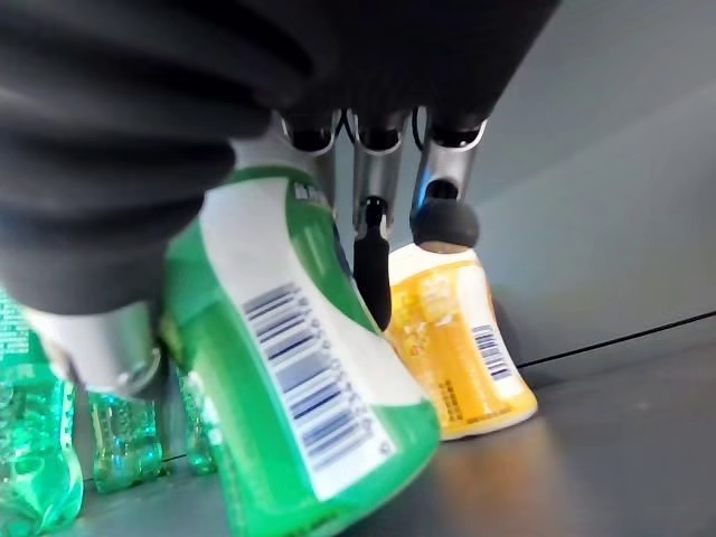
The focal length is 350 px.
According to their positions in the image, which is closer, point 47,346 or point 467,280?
point 47,346

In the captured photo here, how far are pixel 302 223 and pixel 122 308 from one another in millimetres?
43

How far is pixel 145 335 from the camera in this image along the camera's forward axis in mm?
78

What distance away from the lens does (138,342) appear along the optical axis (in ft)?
0.253

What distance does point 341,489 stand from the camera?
6.8 cm

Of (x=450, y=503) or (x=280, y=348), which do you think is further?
(x=450, y=503)

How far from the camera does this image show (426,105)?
0.074 m

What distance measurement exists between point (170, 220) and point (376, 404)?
54 millimetres

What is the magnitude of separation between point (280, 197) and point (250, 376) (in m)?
0.043

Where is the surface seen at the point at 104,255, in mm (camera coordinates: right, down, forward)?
(-39, -5, 58)

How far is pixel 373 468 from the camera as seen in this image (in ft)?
0.230

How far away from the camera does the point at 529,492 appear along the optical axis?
98mm

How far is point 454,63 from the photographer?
63 mm

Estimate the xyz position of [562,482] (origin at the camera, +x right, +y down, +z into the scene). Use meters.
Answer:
(0.061, 0.055, 0.098)

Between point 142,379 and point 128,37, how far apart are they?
0.070 meters

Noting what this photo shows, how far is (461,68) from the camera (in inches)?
2.54

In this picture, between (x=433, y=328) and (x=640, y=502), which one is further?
(x=433, y=328)
